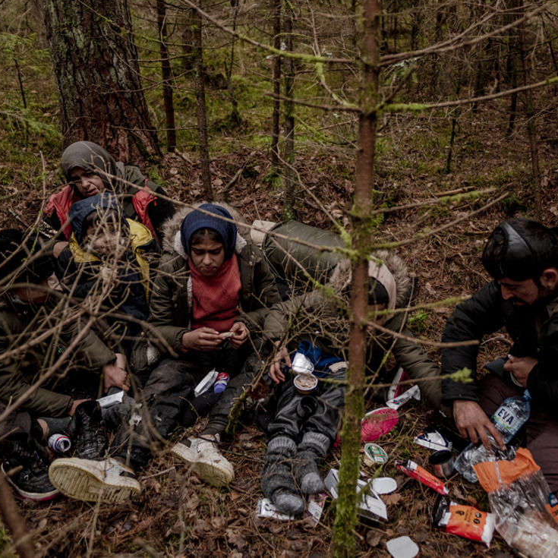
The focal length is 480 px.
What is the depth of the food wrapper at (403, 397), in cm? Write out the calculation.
Edge pixels: (387, 406), (419, 390)
Actual size ≈ 30.8 cm
Size in pixels = √((419 - 387)² + (406 - 390)²) = 36 px
Distance = focal length × actual size / size in pixels = 480 × 30.8 / 36 = 410.7 cm
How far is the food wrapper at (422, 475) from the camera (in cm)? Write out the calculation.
Edge pixels: (400, 461), (447, 494)
Actual size ≈ 40.4 cm
Size in pixels = √((447 - 400)² + (494 - 461)²) = 57 px
Distance = focal length × actual size / size in pixels = 480 × 40.4 / 57 = 340.2 cm
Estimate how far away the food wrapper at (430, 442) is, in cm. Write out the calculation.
Edge pixels: (415, 436), (452, 448)
Actual size ≈ 29.3 cm
Size in pixels = √((452 - 415)² + (448 - 436)²) = 39 px
Distance = focal length × actual size / size in pixels = 480 × 29.3 / 39 = 360.6 cm
